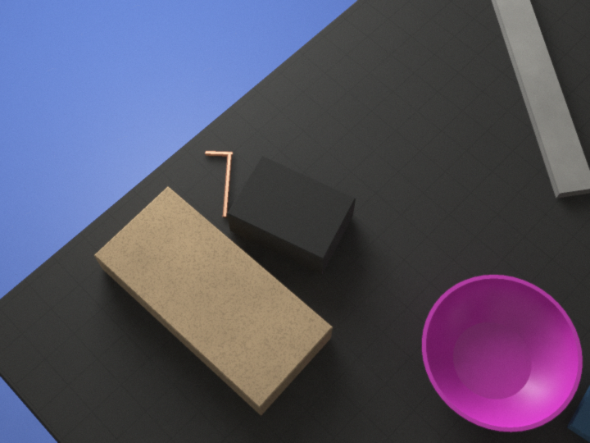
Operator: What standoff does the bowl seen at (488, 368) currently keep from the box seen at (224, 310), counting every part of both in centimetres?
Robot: Approximately 6.4 cm
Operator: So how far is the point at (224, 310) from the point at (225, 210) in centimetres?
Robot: Approximately 9.6 cm
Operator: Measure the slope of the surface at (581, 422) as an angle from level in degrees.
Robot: Approximately 0 degrees
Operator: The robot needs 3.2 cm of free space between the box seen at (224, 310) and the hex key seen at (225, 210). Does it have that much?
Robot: No
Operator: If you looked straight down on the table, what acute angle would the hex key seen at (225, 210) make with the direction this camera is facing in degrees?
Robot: Approximately 2 degrees
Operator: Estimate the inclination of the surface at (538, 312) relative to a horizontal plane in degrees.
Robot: Approximately 50 degrees
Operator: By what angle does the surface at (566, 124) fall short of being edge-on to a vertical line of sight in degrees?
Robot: Approximately 90 degrees
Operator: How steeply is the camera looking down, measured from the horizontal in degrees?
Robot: Approximately 66 degrees
